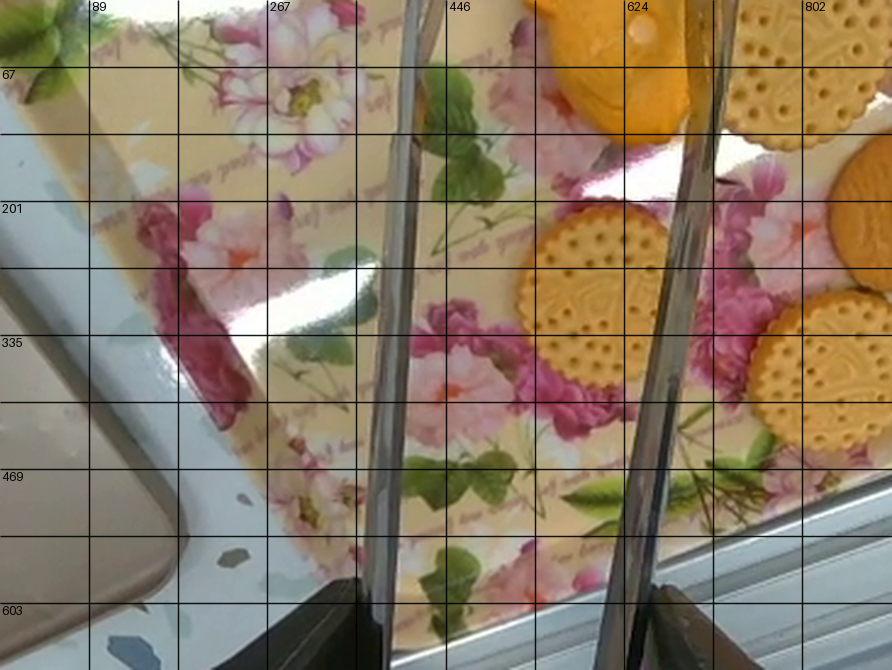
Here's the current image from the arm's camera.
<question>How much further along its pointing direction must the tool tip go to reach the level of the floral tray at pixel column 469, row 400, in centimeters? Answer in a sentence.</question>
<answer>Counting only the direction the gripper points, the floral tray at pixel column 469, row 400 is ahead of the jaw tips by 10.9 cm.</answer>
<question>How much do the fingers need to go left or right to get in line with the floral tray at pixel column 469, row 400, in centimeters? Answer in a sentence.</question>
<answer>The left-right offset of the floral tray at pixel column 469, row 400 with respect to the end effector is 1.6 cm left.</answer>
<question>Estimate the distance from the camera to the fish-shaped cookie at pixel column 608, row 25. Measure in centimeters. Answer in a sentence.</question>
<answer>Judging by eye, the fish-shaped cookie at pixel column 608, row 25 is 21.5 cm from the camera.</answer>
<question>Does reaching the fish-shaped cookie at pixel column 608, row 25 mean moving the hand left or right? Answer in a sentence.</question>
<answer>Relative to my fingers, the fish-shaped cookie at pixel column 608, row 25 is on my right.</answer>
